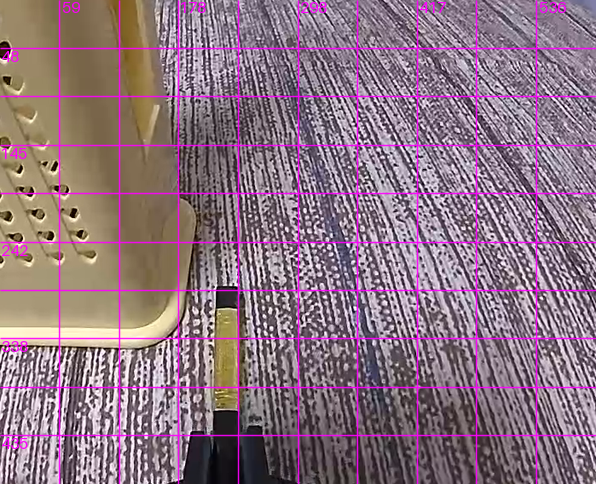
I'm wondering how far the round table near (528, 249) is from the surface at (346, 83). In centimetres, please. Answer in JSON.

{"value_cm": 12.4}

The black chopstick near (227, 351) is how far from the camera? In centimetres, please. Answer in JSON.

{"value_cm": 13.2}

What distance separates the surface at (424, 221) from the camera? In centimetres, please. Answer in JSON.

{"value_cm": 18.1}

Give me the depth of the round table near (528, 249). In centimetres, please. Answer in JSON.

{"value_cm": 17.2}

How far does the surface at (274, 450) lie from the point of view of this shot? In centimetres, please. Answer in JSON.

{"value_cm": 12.4}

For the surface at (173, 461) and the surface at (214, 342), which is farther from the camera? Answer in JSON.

{"value": "surface at (214, 342)"}

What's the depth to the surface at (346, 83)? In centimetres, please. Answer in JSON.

{"value_cm": 25.0}

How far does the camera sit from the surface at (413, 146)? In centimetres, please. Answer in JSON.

{"value_cm": 21.2}

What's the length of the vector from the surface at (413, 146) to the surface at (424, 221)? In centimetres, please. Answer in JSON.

{"value_cm": 4.5}

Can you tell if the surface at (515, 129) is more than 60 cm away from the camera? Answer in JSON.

{"value": false}

